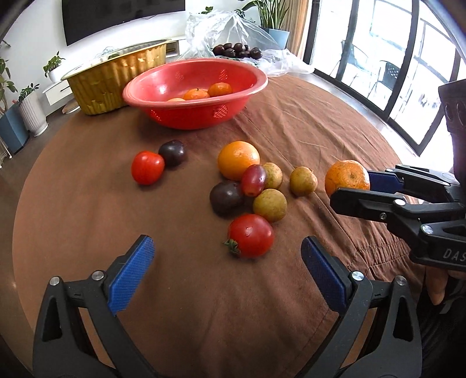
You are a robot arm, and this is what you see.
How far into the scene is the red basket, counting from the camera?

21.7 centimetres

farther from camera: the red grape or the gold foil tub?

the gold foil tub

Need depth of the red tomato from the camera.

11.2 centimetres

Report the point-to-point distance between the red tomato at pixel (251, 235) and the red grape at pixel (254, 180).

4.2 centimetres

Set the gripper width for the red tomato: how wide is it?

2.8 centimetres

